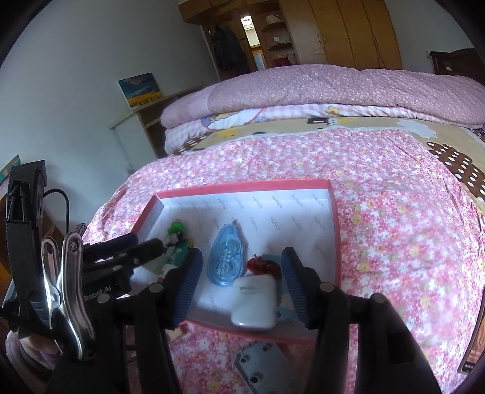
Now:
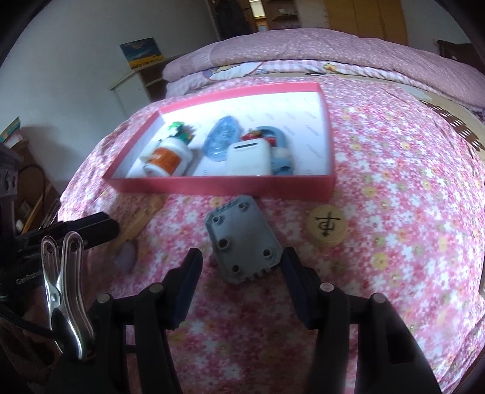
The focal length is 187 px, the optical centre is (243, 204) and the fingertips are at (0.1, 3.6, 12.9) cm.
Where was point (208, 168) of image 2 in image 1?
[215, 296]
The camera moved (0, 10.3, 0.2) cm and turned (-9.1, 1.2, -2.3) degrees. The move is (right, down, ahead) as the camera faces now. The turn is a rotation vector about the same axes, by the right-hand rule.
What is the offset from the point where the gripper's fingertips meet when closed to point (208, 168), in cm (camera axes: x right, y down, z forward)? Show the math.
In image 1: (215, 296)
Lens distortion: too large to triangulate
Depth ~ 19.3 cm
Right of the camera = (x - centre x) * depth / focal length = (208 - 243) * 19.3 / 187 = -3.6 cm
Down from the camera = (y - centre y) * depth / focal length = (168 - 204) * 19.3 / 187 = -3.7 cm
Offset = (right, down, depth) - fingertips = (-3.6, -3.7, 19.3) - (0.1, 3.6, 12.9) = (-3.7, -7.3, 6.4) cm
Would the fingertips close on that exact spot? no
